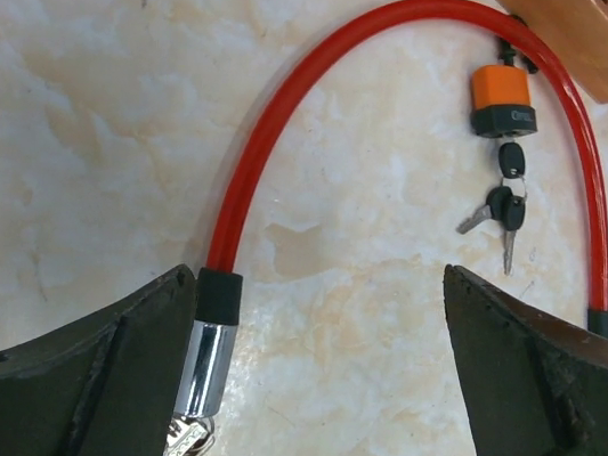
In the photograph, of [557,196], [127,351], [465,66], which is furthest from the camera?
[557,196]

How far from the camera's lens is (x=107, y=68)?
7.43 inches

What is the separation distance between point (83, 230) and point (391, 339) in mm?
172

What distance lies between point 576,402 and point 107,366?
0.279 ft

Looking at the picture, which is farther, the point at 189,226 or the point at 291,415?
the point at 291,415

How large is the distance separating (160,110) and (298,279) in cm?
10.5

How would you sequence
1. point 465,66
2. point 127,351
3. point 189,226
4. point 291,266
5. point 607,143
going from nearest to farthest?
point 127,351
point 189,226
point 291,266
point 465,66
point 607,143

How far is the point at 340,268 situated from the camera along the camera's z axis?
24.2cm

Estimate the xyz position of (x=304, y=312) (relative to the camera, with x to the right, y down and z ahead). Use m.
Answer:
(0.000, 0.044, 0.233)

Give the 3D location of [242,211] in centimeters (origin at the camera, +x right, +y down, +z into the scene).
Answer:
(-2.7, -0.7, 19.8)

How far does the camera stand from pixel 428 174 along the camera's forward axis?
27.0 cm

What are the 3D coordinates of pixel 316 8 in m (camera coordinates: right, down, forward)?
(0.007, -0.116, 0.233)

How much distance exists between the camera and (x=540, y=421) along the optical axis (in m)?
0.083

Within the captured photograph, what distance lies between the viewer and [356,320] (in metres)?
0.248

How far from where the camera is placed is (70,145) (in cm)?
18.3

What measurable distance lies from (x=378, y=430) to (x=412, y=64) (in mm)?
216

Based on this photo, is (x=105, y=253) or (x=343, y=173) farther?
(x=343, y=173)

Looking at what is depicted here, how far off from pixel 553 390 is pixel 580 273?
31.7cm

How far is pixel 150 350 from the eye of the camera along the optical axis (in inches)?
4.34

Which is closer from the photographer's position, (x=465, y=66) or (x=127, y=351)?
(x=127, y=351)

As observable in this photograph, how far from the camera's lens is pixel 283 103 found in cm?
20.9

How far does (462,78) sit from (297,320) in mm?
186

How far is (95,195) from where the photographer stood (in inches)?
7.39
